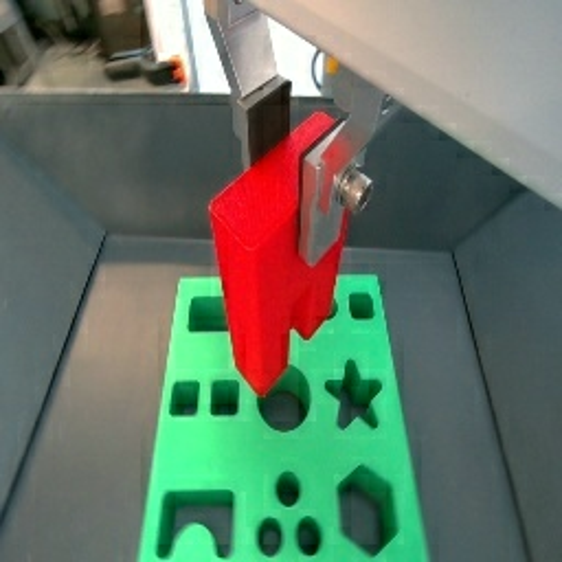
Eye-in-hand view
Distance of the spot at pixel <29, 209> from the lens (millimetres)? 426 mm.
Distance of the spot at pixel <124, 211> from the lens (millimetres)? 473 mm.
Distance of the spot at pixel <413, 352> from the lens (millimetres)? 407 mm.
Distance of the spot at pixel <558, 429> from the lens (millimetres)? 320 mm.
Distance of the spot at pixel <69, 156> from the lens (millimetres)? 438 mm.
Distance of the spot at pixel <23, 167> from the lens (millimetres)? 435 mm.
